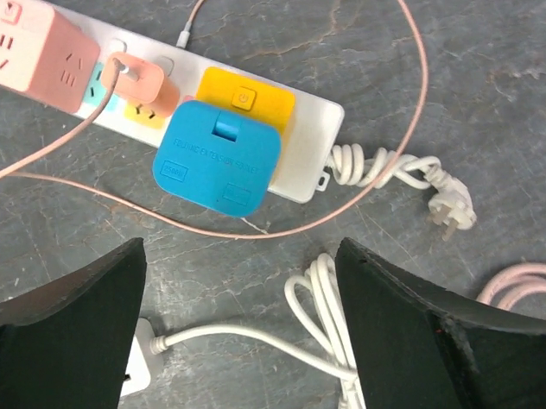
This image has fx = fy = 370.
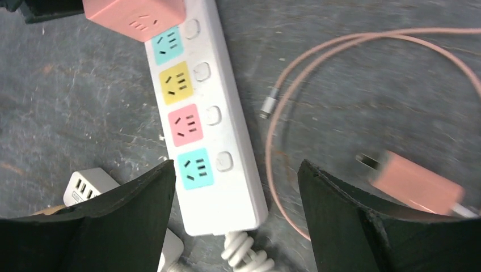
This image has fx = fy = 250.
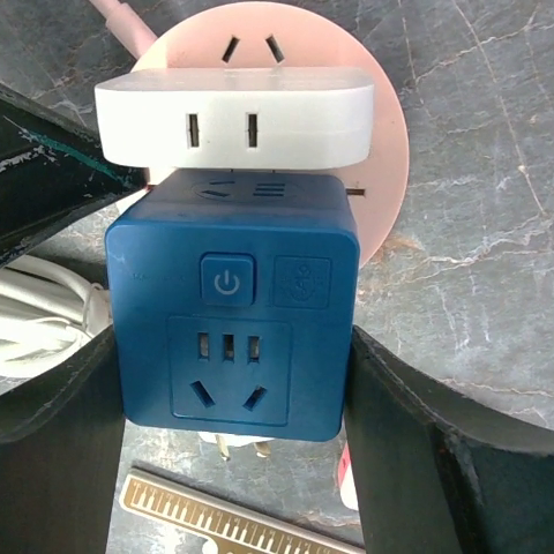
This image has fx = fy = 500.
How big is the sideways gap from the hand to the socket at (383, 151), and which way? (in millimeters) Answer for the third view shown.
right by 47
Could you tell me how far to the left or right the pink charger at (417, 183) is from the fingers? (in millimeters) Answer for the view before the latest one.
right by 114
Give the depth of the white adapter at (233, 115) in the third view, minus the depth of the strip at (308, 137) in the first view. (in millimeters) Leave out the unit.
-175
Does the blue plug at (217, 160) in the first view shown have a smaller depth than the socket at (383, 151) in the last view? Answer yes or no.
no
